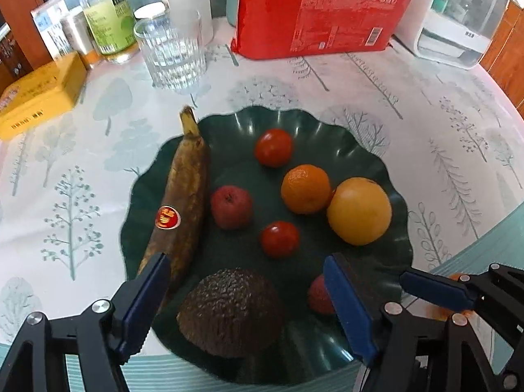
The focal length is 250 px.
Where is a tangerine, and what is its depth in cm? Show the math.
Position in the image: (306, 188)
Opposite edges: (298, 165), (313, 214)
Size in pixels = sqrt((313 - 298)**2 + (214 - 165)**2) = 51 px
Physical size ~ 3.9 cm
Distance from the camera = focal length * physical size / size in pixels = 250 * 3.9 / 51 = 19.1 cm
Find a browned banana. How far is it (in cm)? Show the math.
Position in the image: (178, 197)
Opposite edges: (164, 195), (206, 206)
Size in pixels = sqrt((206 - 164)**2 + (206 - 195)**2) = 43 px
Physical size ~ 3.4 cm
Distance from the camera = focal length * physical size / size in pixels = 250 * 3.4 / 43 = 19.8 cm
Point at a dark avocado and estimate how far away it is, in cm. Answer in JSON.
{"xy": [231, 317], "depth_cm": 12.5}
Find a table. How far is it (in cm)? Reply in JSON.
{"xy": [450, 144], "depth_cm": 25.6}
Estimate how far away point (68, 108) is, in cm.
28.7
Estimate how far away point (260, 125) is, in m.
0.235
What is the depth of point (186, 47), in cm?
26.1
